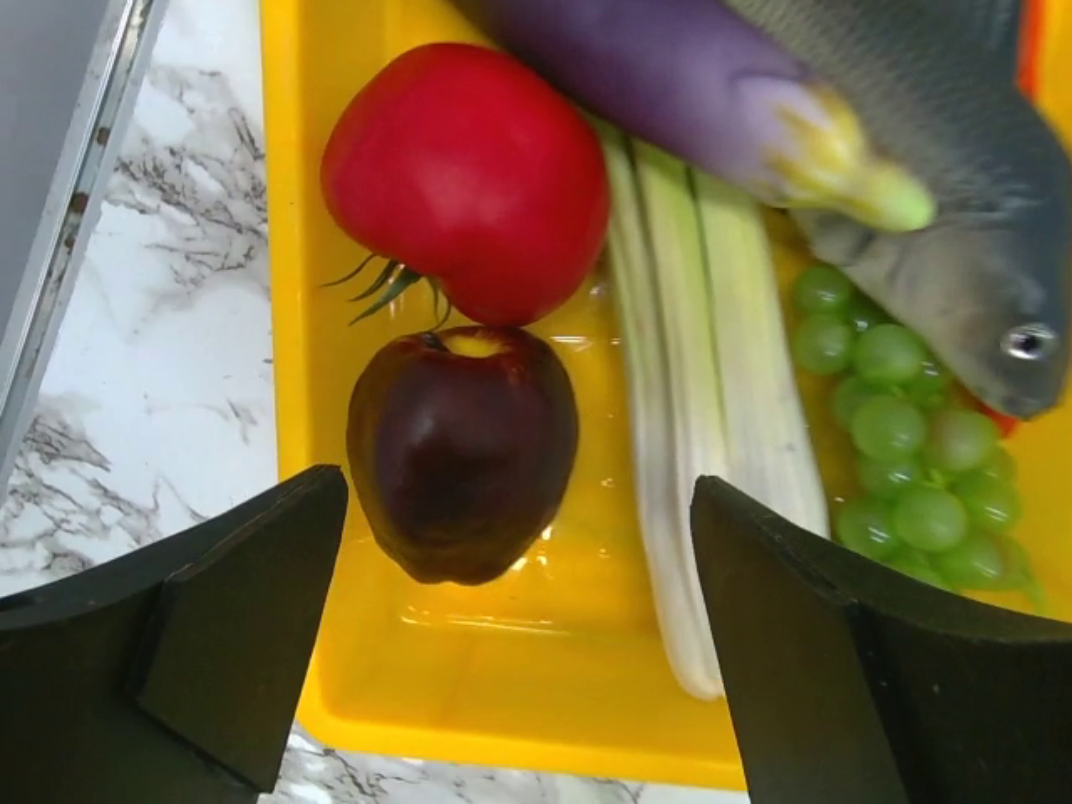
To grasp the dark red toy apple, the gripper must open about 7 cm.
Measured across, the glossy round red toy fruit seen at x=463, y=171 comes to 8 cm.
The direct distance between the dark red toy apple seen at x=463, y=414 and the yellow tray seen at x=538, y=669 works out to 11 cm.
